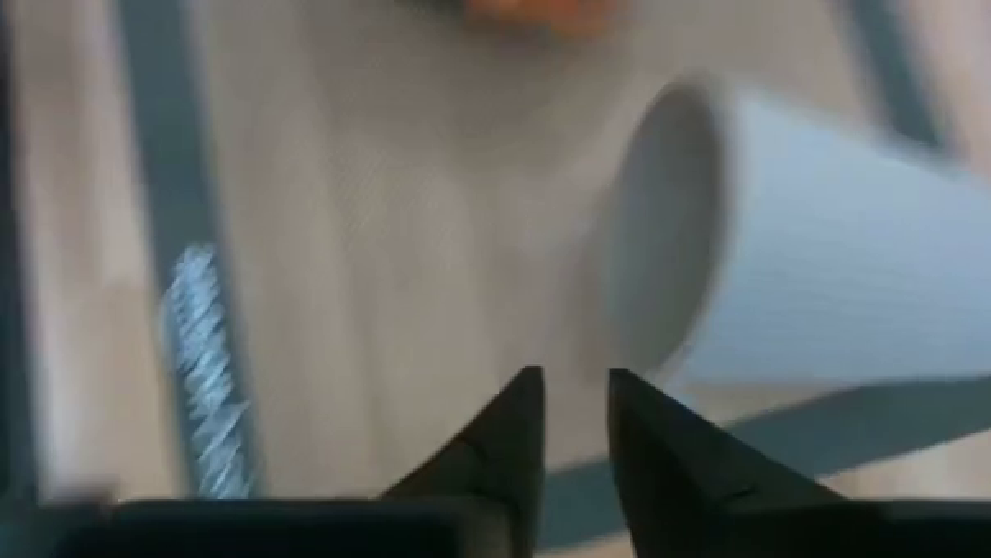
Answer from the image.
<question>How far ahead of your fingertips is the white cup located at (822,261), counting only the way the gripper faces?</question>
<answer>1.3 centimeters</answer>
<question>how much left or right till im lined up with the white cup located at (822,261)</question>
<answer>Right by 5.3 centimeters</answer>
<question>vertical distance from gripper axis to the white cup located at (822,261) (tool frame)?</question>
<answer>Up by 2.3 centimeters</answer>
